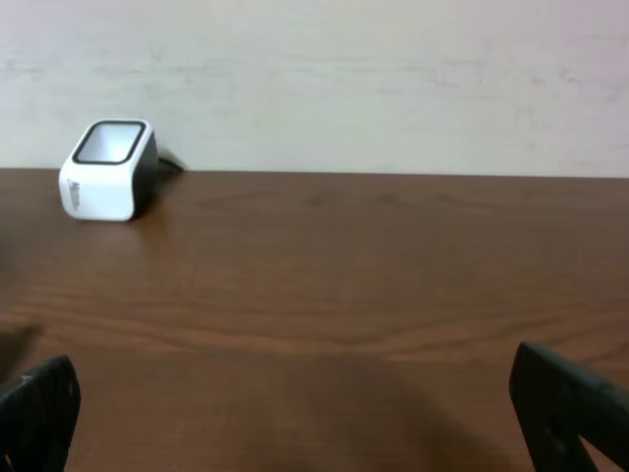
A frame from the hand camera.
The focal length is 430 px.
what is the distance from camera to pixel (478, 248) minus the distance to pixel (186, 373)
~15.6 cm
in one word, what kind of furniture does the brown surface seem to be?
table
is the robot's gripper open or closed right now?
open, jaws wide apart
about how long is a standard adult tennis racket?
a standard adult tennis racket is about 27 inches, or roughly 69 cm, long.
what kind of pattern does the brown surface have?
it has a wood grain pattern with darker wavy streaks.
